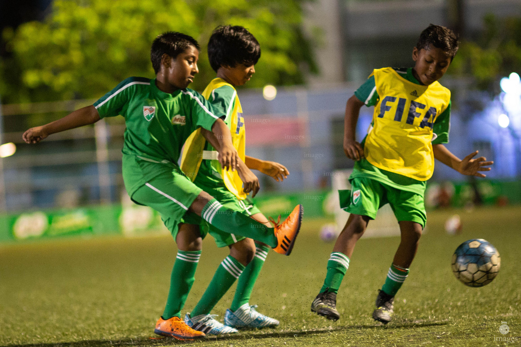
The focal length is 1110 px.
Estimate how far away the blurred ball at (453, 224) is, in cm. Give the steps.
Edges: (454, 215), (454, 234)
Actual size ≈ 30.9 cm
Size in pixels = 234 - 215 = 19 px
Depth = focal length × actual size / size in pixels = 1110 × 30.9 / 19 = 1805.2 cm
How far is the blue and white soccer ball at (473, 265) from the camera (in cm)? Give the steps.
Edges: (451, 262), (500, 262)
Actual size ≈ 29.7 cm
Size in pixels = 500 - 451 = 49 px
Depth = focal length × actual size / size in pixels = 1110 × 29.7 / 49 = 672.8 cm
